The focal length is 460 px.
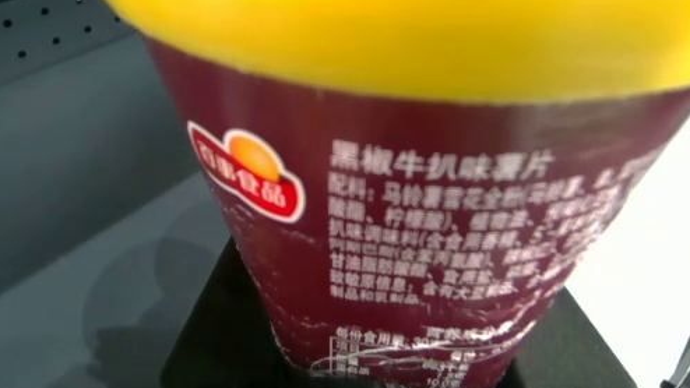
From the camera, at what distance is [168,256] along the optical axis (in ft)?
0.85

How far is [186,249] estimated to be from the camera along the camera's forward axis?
0.866ft

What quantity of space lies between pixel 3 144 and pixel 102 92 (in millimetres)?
73

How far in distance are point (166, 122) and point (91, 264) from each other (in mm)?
117

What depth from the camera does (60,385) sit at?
208 millimetres

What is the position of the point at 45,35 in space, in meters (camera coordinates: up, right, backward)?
(0.112, -0.212, -0.317)

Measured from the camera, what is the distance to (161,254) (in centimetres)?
25.9

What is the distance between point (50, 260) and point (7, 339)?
44 mm

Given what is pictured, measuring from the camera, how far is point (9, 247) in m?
0.24

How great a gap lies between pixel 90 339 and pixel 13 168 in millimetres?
127

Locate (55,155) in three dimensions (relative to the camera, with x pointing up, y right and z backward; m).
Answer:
(0.024, -0.183, -0.285)

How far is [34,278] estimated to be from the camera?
0.773 feet

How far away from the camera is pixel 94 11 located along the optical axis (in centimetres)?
33.5

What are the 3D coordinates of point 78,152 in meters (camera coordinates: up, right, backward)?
(0.026, -0.170, -0.290)

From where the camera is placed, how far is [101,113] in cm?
31.4

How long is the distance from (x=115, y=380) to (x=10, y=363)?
4.8cm

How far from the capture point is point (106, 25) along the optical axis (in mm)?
350

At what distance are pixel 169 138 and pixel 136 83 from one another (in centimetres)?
6.3
